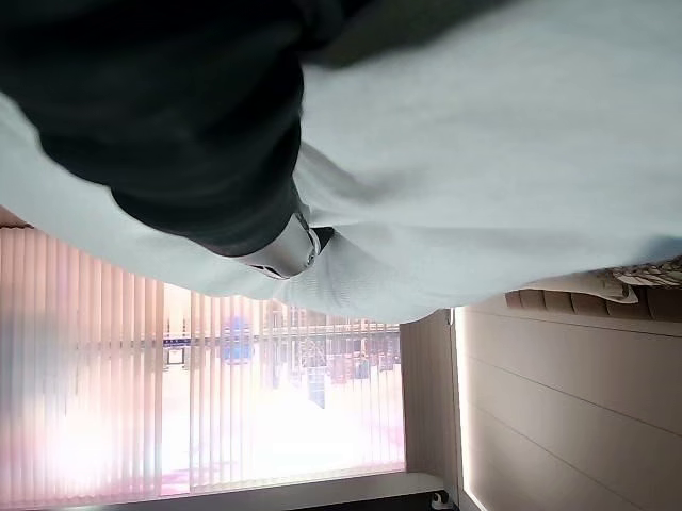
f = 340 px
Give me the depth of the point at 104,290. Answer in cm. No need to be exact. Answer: Close to 173 centimetres.
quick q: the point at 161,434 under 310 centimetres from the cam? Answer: yes
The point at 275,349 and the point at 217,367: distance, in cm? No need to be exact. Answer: About 32 centimetres, straight-line.
